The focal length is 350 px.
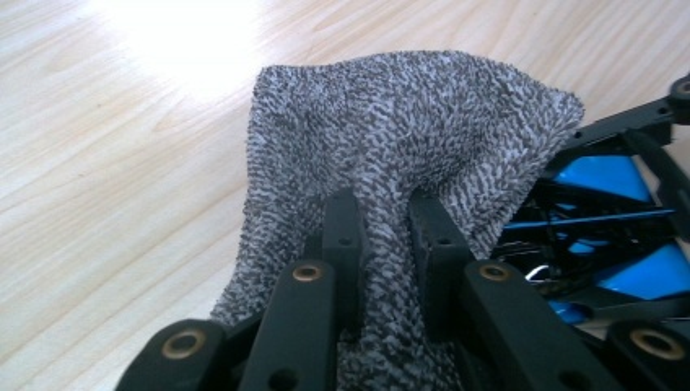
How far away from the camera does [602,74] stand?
19.4 cm

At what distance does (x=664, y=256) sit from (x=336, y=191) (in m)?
0.11

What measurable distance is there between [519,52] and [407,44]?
64 millimetres

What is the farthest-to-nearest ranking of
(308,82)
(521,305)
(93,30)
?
(93,30) → (308,82) → (521,305)

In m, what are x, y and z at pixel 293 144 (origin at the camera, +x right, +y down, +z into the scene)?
(-0.017, -0.017, 0.114)

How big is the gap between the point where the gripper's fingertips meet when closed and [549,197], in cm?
6.4

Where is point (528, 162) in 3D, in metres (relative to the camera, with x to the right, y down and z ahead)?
(0.050, -0.009, 0.096)

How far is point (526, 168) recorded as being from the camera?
9.6 cm

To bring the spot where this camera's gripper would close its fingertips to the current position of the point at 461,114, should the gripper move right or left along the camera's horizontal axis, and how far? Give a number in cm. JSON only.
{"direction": "right", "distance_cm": 2.2}

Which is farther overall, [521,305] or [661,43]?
[661,43]

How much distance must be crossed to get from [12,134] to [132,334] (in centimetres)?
11.4

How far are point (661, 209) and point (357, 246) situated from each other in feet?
0.39

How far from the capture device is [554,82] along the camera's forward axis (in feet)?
0.62

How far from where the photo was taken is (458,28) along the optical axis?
0.20 meters

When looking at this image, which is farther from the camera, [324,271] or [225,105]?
[225,105]

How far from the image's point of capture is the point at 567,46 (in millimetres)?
202

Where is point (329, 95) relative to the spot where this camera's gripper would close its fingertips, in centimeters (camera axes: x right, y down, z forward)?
(-1.5, -4.1, 0.5)

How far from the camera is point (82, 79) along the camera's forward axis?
0.18 metres

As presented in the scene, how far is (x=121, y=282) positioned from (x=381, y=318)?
0.11m

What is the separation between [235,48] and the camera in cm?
19.0

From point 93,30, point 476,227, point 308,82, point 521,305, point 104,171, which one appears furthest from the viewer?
point 93,30

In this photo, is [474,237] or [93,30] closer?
[474,237]

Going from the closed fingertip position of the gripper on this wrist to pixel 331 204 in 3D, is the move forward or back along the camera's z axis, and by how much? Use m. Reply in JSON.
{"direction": "back", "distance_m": 0.023}

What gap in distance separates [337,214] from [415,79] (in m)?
0.05

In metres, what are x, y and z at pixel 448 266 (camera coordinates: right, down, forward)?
(0.021, 0.015, 0.073)

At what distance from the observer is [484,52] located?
19.7 centimetres

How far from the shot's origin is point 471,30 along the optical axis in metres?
0.20
